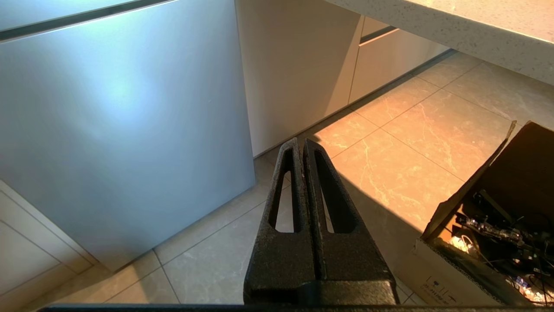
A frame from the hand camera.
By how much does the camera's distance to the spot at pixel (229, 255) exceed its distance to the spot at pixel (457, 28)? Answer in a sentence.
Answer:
The extra depth of the spot at pixel (229, 255) over the spot at pixel (457, 28) is 0.632 m.
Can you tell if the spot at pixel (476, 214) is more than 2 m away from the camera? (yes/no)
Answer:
No.
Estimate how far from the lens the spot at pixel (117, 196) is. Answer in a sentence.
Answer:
The distance from the camera to the spot at pixel (117, 196) is 0.784 m.
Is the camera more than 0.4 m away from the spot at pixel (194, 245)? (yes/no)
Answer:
Yes.
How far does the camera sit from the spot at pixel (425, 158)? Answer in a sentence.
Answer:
Along the camera's viewing axis, the spot at pixel (425, 158) is 1.268 m out.
